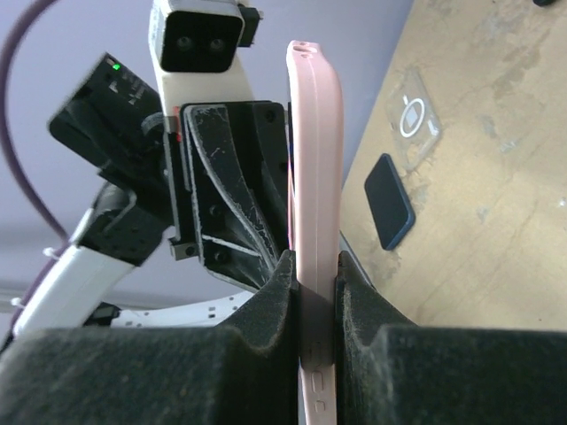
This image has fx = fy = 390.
ok so the surface at <337, 30> and the surface at <34, 254>, which one is further away from the camera in this shot -> The surface at <34, 254>
